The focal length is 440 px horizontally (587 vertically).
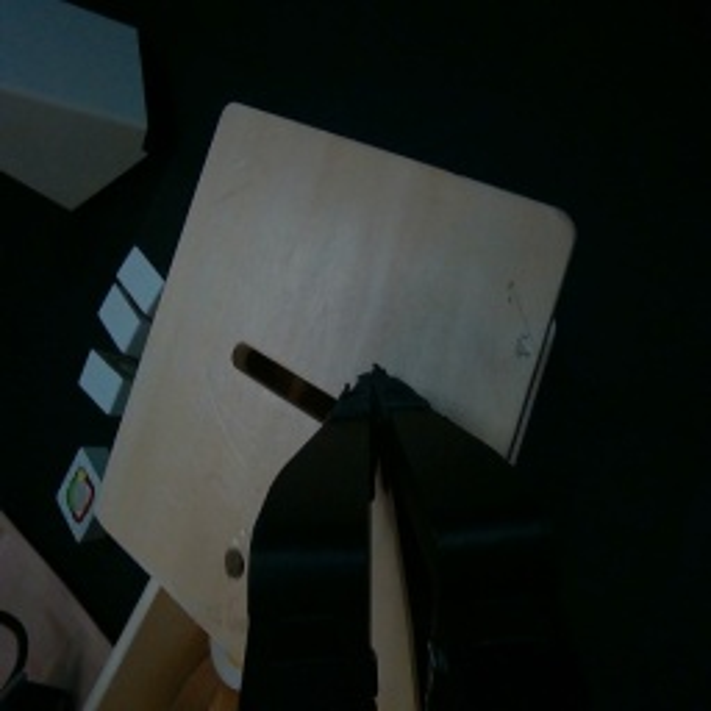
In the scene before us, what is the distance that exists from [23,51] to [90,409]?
0.188 metres

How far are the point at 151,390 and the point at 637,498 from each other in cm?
22.0

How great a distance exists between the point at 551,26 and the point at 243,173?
0.214m

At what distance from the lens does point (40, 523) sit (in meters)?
0.341

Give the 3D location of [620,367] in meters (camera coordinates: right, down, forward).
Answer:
(0.135, 0.006, 0.222)

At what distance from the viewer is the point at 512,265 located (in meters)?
0.122

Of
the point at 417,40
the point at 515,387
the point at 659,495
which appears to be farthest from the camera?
the point at 417,40

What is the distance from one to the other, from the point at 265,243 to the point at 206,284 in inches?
0.92

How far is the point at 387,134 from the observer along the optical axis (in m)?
0.282

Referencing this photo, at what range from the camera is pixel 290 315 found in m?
0.138

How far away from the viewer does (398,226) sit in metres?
0.132

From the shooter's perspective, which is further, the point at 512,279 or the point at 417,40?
the point at 417,40

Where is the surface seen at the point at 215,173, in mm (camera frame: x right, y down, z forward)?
(-50, -47, 152)

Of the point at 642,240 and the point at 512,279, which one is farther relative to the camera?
the point at 642,240

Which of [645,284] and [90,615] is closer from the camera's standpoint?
[645,284]

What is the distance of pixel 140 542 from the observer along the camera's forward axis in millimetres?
135

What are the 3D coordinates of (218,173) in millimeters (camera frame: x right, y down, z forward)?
(-49, -47, 151)

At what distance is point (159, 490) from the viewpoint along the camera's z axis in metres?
0.136

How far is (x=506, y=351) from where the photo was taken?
11.9cm

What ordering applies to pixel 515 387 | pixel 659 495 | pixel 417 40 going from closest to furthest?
1. pixel 515 387
2. pixel 659 495
3. pixel 417 40

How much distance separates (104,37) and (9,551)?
0.306 meters

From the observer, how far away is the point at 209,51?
1.138 ft

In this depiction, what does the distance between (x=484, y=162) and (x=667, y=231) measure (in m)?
0.100
